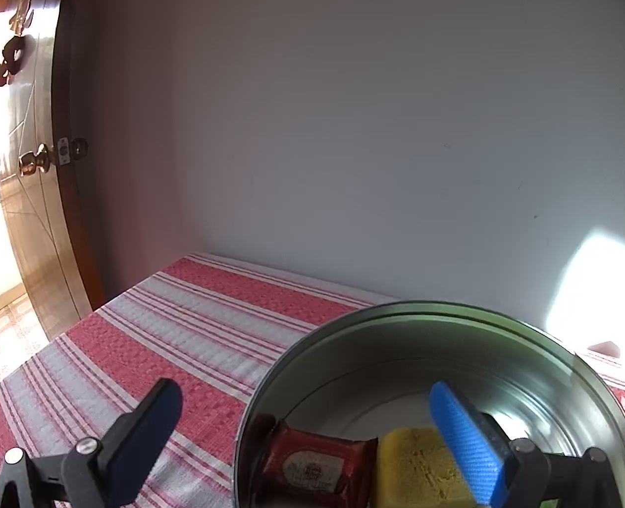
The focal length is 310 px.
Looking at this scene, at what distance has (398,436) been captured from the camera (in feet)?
0.475

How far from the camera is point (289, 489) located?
12.5 centimetres

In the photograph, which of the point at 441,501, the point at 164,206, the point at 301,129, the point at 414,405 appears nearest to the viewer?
the point at 441,501

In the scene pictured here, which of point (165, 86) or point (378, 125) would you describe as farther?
point (165, 86)

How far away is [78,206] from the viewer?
46.4 cm

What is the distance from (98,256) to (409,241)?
0.794m

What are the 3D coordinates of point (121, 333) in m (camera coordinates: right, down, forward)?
(-0.205, 0.078, 0.269)

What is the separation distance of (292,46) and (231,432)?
15.75 inches

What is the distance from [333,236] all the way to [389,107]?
6.75 inches

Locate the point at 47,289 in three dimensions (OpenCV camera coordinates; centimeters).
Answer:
(-78.8, 7.1, 64.3)

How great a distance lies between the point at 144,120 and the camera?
1.459ft

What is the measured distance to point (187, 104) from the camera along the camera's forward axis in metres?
0.398

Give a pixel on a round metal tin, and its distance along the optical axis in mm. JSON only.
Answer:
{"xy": [413, 313], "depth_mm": 228}

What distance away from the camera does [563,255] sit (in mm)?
254

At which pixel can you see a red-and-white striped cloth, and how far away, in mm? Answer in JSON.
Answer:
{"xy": [195, 313], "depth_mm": 310}

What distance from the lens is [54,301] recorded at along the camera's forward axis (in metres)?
0.639

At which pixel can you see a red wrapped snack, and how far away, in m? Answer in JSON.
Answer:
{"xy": [314, 469], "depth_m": 0.128}

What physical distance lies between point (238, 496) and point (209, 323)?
0.724 ft

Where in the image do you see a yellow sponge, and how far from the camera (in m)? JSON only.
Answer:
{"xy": [418, 476], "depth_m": 0.124}

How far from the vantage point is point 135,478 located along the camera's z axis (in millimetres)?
58

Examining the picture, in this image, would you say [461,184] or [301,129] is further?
[301,129]
